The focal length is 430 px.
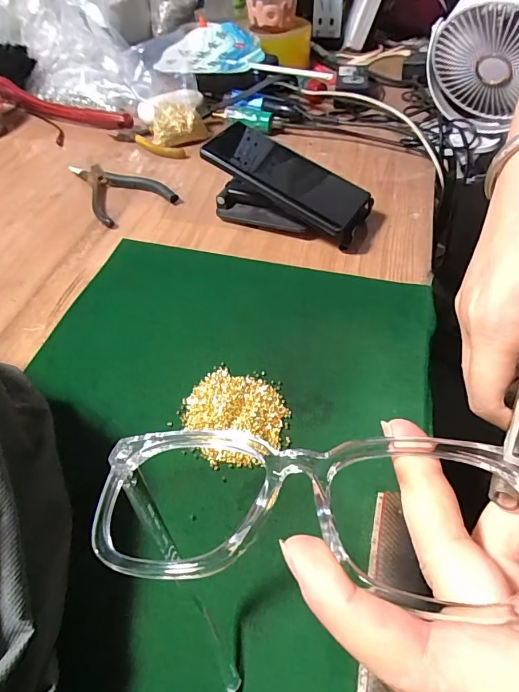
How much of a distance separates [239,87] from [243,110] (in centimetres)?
6.2

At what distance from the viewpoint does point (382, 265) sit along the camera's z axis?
40.8 centimetres

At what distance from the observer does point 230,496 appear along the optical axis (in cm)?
28.0

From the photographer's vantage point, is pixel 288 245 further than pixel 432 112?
No

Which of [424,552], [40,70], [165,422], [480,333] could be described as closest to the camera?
[424,552]

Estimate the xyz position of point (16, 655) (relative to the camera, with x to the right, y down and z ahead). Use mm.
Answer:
(-102, 130, 183)

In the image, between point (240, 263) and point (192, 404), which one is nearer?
point (192, 404)

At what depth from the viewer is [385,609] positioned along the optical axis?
0.100 metres

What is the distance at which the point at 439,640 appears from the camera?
0.094 meters

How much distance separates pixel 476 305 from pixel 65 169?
543 millimetres

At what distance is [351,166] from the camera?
0.536 m

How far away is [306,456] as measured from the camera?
0.142 meters

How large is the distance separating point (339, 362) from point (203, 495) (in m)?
0.144

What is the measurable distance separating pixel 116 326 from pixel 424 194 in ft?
1.172

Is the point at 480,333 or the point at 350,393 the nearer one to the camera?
the point at 480,333

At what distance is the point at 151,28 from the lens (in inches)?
29.05

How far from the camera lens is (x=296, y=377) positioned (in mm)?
337

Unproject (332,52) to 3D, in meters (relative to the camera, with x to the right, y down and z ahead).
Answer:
(0.126, -0.504, 0.745)

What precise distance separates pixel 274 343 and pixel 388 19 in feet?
2.210

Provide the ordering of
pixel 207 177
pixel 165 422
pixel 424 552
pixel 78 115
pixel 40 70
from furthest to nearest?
1. pixel 40 70
2. pixel 78 115
3. pixel 207 177
4. pixel 165 422
5. pixel 424 552

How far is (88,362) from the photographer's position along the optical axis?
1.155 ft

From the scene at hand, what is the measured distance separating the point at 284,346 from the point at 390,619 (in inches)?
10.50

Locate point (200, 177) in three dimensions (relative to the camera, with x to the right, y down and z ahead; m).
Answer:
(-0.071, -0.205, 0.528)
